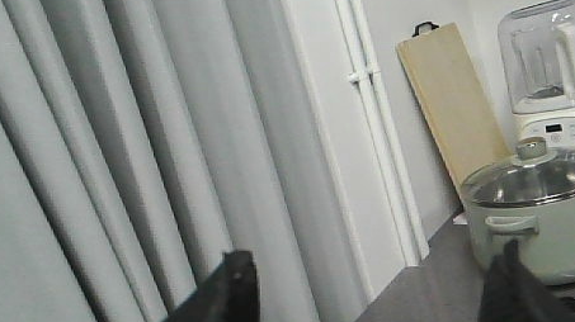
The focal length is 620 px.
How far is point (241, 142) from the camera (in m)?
0.825
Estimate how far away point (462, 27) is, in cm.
145.4
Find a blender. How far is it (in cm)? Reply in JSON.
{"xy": [556, 80], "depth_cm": 127.0}
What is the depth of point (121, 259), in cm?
65.2
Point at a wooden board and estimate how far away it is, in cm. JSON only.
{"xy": [455, 113], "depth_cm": 125.9}
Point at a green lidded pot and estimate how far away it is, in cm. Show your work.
Location: (548, 207)
Opposite edges: (537, 137), (570, 283)
Apparent span = √((570 - 537)² + (283 - 137)²) = 150 px
True span ≈ 21.2 cm
Distance = focal length · true span / apparent span = 620 · 21.2 / 150 = 87.6 cm
